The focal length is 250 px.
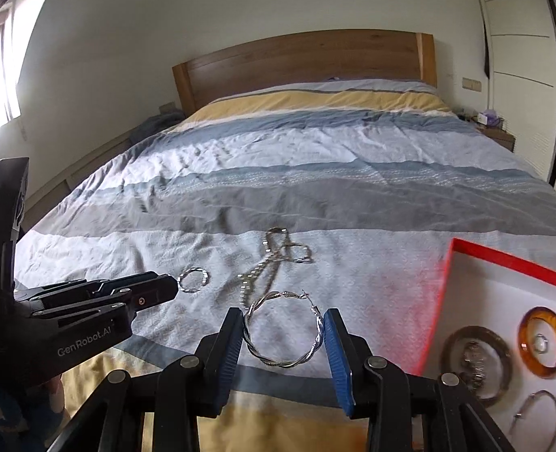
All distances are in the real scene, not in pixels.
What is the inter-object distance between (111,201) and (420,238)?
729 mm

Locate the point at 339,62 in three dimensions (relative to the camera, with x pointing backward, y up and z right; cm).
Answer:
(-134.1, 108.1, 39.0)

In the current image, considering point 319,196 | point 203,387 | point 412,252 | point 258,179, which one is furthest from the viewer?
point 258,179

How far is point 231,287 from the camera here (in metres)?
0.263

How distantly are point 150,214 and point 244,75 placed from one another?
58.52 inches

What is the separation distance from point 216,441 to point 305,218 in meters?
0.284

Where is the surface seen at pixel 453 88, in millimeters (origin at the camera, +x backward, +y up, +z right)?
(-1249, 1028, 1227)

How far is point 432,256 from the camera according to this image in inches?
9.23

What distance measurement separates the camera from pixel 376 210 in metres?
0.327

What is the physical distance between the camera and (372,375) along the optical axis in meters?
0.065

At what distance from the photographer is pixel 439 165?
1.448 ft

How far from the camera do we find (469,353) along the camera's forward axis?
140 mm

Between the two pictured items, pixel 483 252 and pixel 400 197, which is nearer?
pixel 483 252

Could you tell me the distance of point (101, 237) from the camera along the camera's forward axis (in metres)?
0.420

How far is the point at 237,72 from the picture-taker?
1515 mm

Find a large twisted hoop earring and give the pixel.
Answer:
[284, 331]

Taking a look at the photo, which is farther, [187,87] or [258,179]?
[187,87]

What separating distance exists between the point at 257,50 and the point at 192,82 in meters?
0.555
